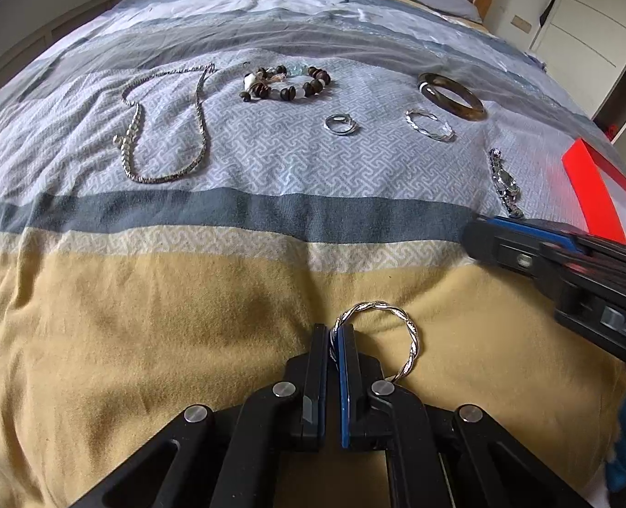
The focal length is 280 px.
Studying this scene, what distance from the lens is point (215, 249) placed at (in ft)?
0.36

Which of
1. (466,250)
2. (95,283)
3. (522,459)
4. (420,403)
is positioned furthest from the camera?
(466,250)

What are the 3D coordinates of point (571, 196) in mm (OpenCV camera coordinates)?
(250, -59, 185)

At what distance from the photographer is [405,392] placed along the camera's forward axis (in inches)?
2.76

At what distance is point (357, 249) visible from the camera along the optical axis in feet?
0.39

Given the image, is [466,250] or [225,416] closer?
[225,416]

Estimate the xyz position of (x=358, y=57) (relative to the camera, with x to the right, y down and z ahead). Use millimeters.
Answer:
(43, -203, 239)

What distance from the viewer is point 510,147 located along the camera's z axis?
20.2 centimetres

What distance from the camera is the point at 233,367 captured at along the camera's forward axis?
0.09 m

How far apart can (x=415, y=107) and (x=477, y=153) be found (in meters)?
0.06

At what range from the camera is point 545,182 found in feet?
0.61

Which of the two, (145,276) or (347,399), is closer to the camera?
(347,399)

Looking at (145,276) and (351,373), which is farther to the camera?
(145,276)

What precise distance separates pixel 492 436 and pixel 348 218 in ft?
0.34

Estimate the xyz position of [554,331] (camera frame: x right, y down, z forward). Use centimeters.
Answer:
(13.0, 4.2, 10.7)

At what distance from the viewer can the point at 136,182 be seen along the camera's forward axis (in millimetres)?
126

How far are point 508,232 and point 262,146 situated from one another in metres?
0.13

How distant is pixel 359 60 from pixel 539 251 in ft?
0.83

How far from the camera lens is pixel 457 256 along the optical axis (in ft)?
0.41

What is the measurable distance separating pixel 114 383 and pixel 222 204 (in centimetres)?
9.0

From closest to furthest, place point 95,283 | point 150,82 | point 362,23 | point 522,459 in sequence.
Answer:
1. point 522,459
2. point 95,283
3. point 150,82
4. point 362,23

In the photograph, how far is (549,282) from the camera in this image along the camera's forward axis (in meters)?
0.07

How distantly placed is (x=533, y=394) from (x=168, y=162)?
0.710 feet
